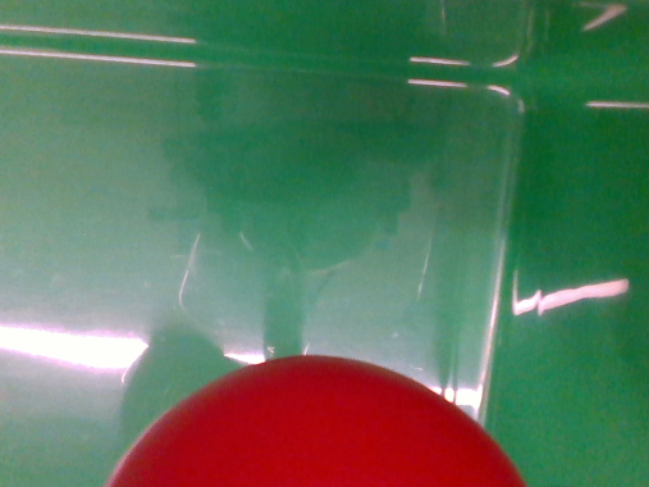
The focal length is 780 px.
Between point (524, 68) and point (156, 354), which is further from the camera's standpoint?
point (156, 354)

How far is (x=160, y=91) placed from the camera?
0.767ft

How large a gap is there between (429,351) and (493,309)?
2.6 cm

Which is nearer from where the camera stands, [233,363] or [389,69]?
[389,69]

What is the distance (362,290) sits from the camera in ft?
0.838

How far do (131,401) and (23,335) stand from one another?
0.135 ft

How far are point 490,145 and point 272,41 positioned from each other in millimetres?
74

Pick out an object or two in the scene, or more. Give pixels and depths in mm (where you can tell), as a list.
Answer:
- green plastic bin (59, 213): 244 mm
- round red fruit (312, 450)
- glossy ridge (504, 239): 250 mm

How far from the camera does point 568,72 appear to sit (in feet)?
0.758

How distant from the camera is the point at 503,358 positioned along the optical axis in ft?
0.853

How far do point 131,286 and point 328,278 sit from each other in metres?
0.064

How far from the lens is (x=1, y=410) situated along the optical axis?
26.4 centimetres

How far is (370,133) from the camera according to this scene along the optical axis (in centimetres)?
24.0

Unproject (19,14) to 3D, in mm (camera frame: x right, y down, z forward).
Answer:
(-87, -66, 225)

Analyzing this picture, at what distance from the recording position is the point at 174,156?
24.0cm

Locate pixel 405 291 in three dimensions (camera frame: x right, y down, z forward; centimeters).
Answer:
(2.6, 1.6, 25.6)

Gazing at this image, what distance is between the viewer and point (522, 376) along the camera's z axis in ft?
0.846
